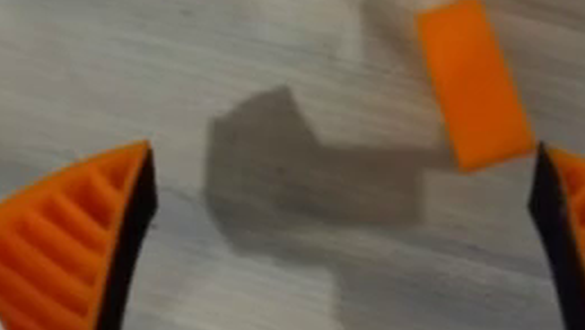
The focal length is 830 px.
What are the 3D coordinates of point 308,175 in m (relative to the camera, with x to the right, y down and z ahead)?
(0.006, 0.004, 0.306)

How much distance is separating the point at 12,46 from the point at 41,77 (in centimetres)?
1.6

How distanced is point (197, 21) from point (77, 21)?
0.044 m

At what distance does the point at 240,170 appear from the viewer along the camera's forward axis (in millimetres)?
309

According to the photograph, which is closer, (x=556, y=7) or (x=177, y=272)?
(x=556, y=7)

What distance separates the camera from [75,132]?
31.3 centimetres

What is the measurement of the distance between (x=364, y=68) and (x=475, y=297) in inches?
3.74

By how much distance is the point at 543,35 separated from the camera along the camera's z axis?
28.4 cm

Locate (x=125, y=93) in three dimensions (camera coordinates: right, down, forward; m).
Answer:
(-0.061, -0.026, 0.307)

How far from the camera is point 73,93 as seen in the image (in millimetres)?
310

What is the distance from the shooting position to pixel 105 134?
312mm

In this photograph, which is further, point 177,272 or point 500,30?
point 177,272

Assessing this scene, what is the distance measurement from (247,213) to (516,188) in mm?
99

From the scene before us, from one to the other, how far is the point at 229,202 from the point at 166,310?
1.99 inches

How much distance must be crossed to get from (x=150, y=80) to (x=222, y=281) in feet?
0.265

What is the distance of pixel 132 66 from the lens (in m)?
0.305

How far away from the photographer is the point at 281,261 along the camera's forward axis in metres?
0.314

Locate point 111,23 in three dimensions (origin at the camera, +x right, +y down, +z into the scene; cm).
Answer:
(-6.6, -5.2, 30.2)

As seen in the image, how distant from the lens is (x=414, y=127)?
0.297 meters

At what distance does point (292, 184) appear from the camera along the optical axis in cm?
30.7
